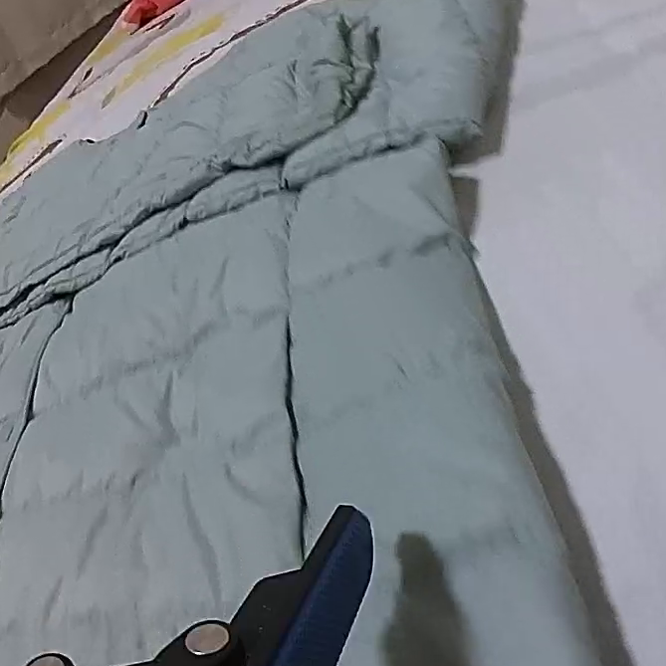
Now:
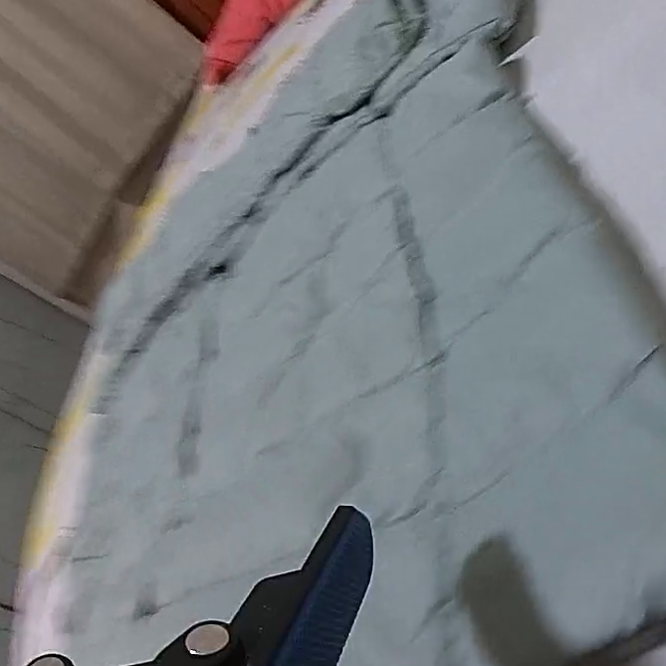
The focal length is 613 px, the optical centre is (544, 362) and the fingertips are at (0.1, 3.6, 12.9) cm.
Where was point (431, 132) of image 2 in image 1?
[348, 258]
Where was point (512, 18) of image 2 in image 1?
[480, 121]
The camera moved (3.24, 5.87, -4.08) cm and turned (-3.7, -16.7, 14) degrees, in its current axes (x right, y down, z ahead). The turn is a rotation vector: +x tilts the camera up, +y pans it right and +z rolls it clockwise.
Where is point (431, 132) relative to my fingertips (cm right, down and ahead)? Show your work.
Same point in image 1: (348, 258)
Lens distortion: too large to triangulate
Estimated depth ≈ 24.2 cm
Right of the camera ≈ -4.7 cm
Down from the camera ≈ -9.7 cm
From the fingertips = (right, down, depth) - fingertips = (-4.7, -9.7, 24.2) - (0.1, 3.6, 12.9) = (-4.8, -13.3, 11.3) cm
Is that point where the fingertips would close? no
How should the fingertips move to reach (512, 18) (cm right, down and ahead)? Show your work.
Same point in image 1: (480, 121)
Lens distortion: significant, but it mostly cancels in the depth
Without the rotation = (480, 121) rotated by (3.7, 16.7, -14) degrees = (596, 76)
Disparity in x = 596 - 512 = 84 px
Pixels from centre = 596 - 544 = 52 px
Depth = (focal length × move right - pixels from centre × move ahead) / disparity = (613 × 3.24 - 52 × (-4.08)) / 84 = (1986.12 - (-212.16)) / 84 = 2198.28 / 84 = 26.2 cm
Right of the camera ≈ -1.5 cm
Down from the camera ≈ -16.6 cm
From the fingertips = (right, down, depth) - fingertips = (-1.5, -16.6, 26.2) - (0.1, 3.6, 12.9) = (-1.6, -20.2, 13.3) cm
Is that point where the fingertips would close? no
